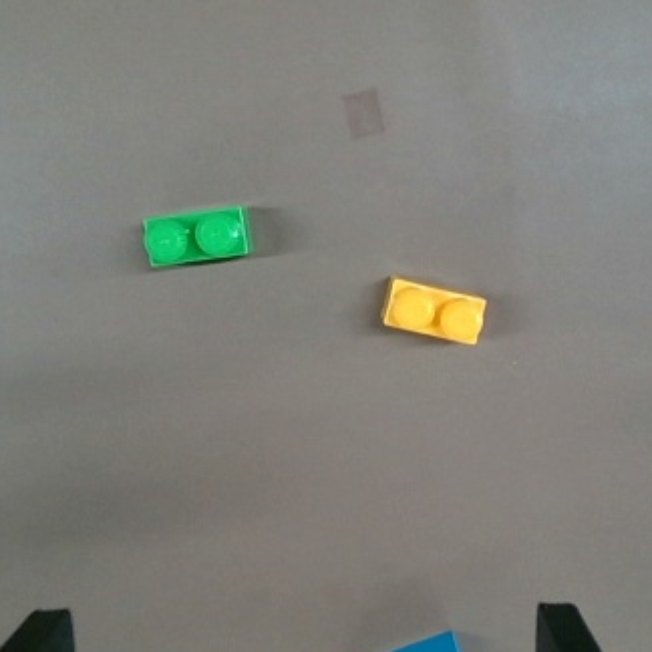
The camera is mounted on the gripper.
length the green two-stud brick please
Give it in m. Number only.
0.064
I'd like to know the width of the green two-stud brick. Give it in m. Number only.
0.031
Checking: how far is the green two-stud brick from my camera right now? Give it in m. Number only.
0.482
